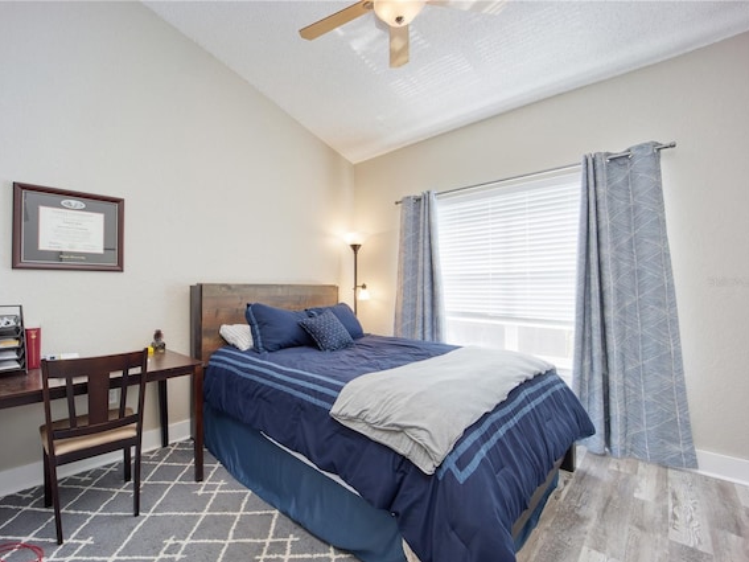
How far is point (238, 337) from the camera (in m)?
2.785
